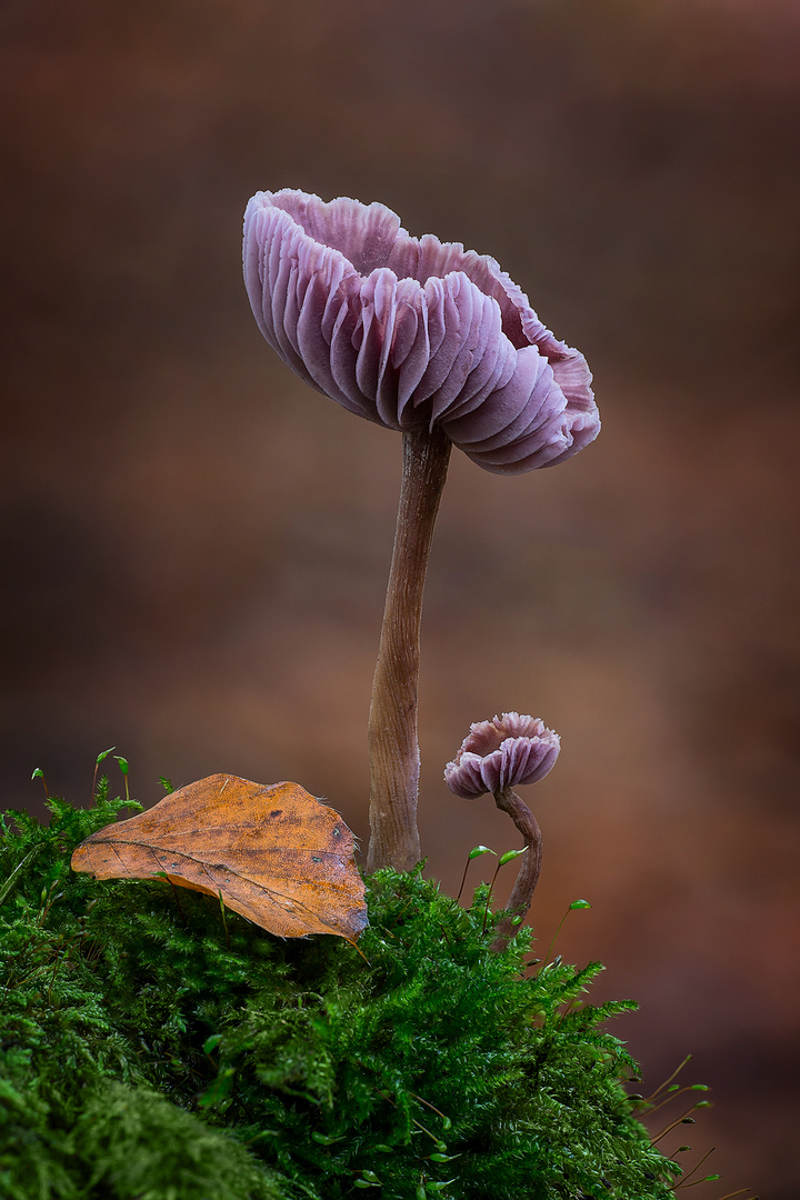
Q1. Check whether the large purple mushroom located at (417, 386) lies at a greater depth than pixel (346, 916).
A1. Yes.

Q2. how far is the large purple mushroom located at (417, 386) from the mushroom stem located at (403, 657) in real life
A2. Approx. 3.9 cm.

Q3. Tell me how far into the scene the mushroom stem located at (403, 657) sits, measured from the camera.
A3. Approx. 13.9 cm.

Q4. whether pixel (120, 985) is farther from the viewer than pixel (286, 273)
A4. No.

